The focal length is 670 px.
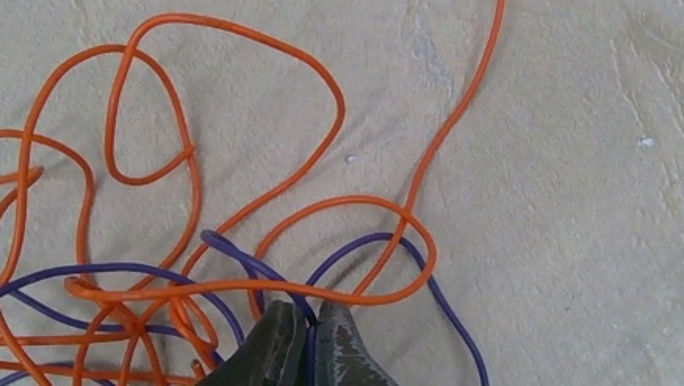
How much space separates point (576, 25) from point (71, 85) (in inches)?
5.40

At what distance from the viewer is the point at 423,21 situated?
183 millimetres

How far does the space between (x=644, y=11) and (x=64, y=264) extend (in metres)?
0.170

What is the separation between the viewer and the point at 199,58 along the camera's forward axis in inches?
7.09

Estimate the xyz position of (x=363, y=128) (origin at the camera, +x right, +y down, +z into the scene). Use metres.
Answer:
(0.006, -0.017, 0.179)

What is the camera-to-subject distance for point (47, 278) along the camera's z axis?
0.170 metres

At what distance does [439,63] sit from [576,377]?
90 mm

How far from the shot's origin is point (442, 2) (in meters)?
0.184

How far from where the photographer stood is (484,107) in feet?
0.592

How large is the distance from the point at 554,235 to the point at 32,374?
13.3 cm

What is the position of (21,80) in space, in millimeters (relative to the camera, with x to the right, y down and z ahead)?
(-85, -30, 178)

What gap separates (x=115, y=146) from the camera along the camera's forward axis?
0.176 meters

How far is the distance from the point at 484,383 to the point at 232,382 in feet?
0.310

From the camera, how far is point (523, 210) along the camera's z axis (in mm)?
177

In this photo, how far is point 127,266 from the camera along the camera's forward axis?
0.171 m

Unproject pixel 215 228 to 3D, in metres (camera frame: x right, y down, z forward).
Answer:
(-0.033, 0.009, 0.174)

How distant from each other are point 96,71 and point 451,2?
0.097 m

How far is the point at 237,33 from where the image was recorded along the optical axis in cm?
18.1
